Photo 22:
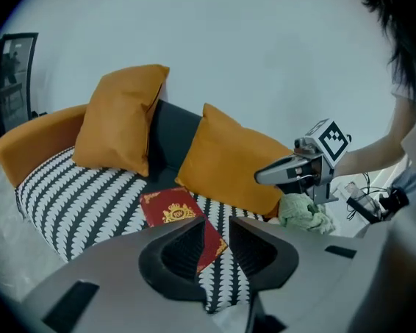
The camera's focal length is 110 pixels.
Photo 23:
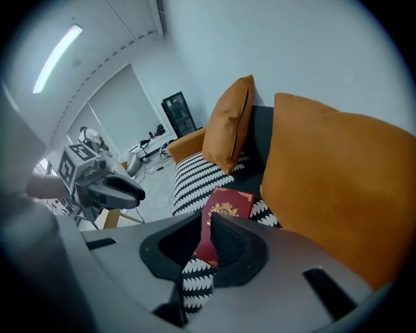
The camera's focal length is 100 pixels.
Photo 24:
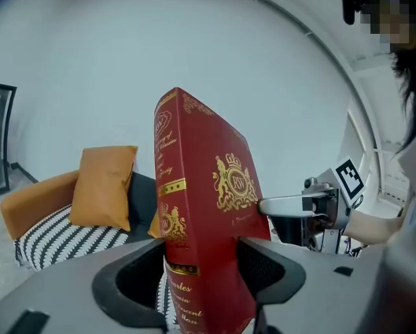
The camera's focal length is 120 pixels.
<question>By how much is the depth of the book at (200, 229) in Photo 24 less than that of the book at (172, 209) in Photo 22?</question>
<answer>25.2 centimetres</answer>
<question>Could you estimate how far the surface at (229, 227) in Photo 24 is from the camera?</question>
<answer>around 11.0 centimetres</answer>
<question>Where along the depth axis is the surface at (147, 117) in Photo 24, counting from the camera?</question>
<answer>around 72.3 centimetres</answer>
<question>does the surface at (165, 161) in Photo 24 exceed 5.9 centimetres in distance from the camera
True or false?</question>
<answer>true</answer>
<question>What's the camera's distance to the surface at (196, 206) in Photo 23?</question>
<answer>around 44.3 centimetres</answer>
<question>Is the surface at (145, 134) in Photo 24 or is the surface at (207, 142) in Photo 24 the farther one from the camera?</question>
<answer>the surface at (145, 134) in Photo 24</answer>
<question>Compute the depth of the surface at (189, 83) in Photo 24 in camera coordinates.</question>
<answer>around 72.1 centimetres</answer>
